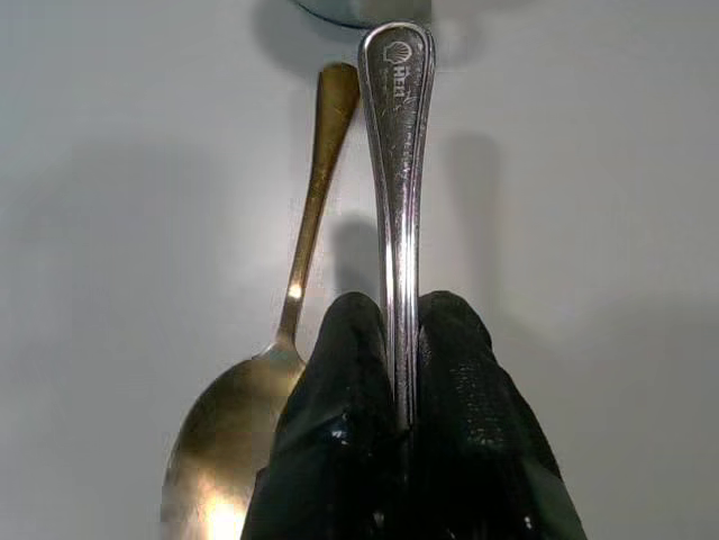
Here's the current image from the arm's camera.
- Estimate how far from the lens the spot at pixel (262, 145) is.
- approximately 0.165 m
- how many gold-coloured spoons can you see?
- There is one gold-coloured spoon.
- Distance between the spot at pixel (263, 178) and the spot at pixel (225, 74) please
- approximately 0.050 m
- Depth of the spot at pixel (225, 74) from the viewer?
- approximately 0.176 m
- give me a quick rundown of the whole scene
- Two black gripper fingers are holding a shiny silver utensil with its handle pointing away from the gripper. A gold-toned spoon lies to the left on a plain whitish-grey surface. Part of another greyish object shows at the top edge.
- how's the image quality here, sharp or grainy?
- A bit soft and grainy
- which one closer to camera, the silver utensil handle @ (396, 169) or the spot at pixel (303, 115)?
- the silver utensil handle @ (396, 169)
